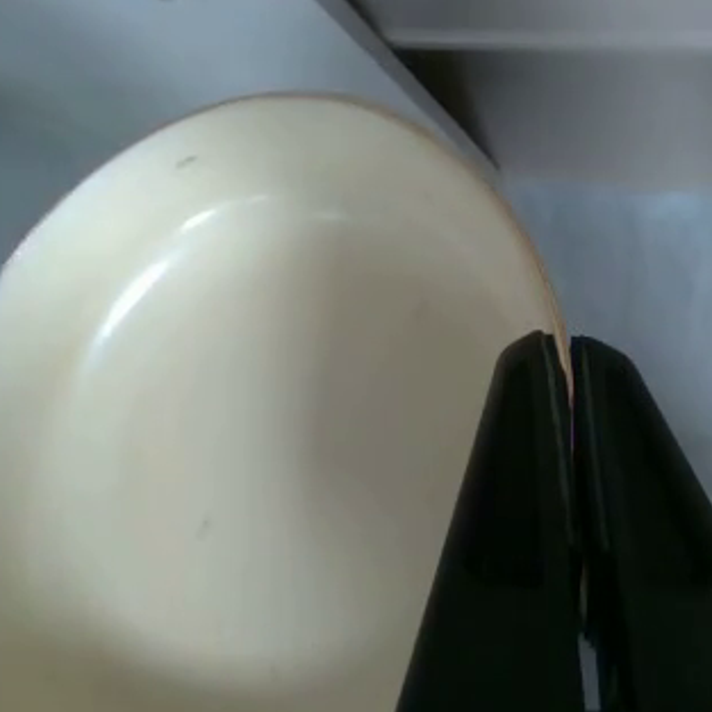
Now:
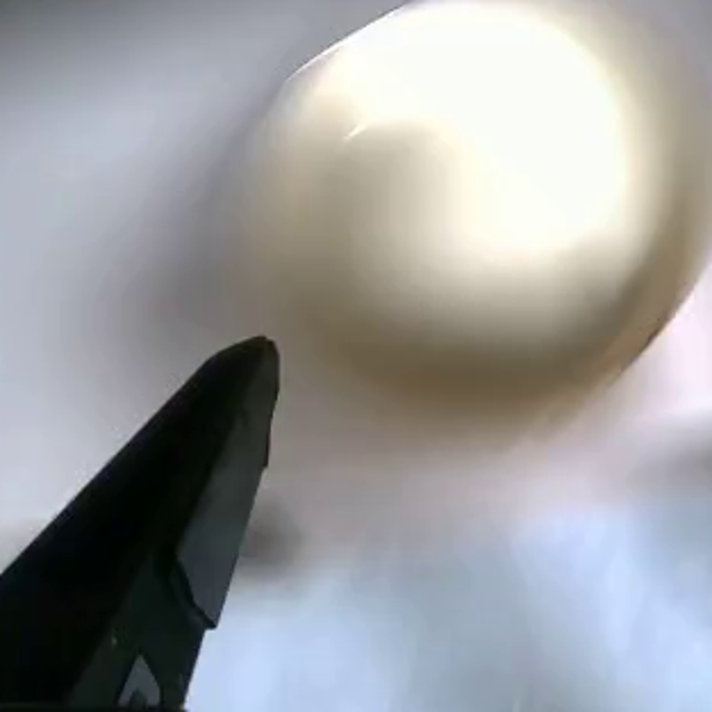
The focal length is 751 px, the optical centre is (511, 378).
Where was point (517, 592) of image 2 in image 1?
[630, 242]
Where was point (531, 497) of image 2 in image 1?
[668, 151]
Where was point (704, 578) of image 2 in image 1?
out of view
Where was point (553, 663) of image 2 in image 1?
[641, 297]
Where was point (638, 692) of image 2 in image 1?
[695, 332]
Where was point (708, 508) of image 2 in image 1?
out of view
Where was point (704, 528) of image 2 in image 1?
out of view
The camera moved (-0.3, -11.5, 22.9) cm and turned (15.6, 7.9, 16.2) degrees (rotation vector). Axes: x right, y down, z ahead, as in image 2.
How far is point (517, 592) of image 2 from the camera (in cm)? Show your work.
Match in image 1: (630, 242)
Lens distortion: small
With the camera's turn undone = (630, 242) rotated by (-15.6, -7.9, -16.2) degrees = (512, 433)
Shift in y = 433 - 592 = -159 px
Pixels from centre = 433 - 378 = 55 px
Depth = (focal length * move down - pixels from centre * move ahead) / shift = (751 * (-11.5) - 55 * 22.9) / (-159) = (-8636.5 - 1259.5) / (-159) = -9896 / (-159) = 62.2 cm
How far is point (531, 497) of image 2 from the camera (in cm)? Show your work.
Match in image 1: (668, 151)
Lens distortion: small
With the camera's turn undone = (668, 151) rotated by (-15.6, -7.9, -16.2) degrees = (521, 343)
Shift in y = 343 - 497 = -154 px
Pixels from centre = 343 - 378 = -35 px
Depth = (focal length * move down - pixels from centre * move ahead) / shift = (751 * (-11.5) - (-35) * 22.9) / (-154) = (-8636.5 - (-801.5)) / (-154) = -7835 / (-154) = 50.9 cm
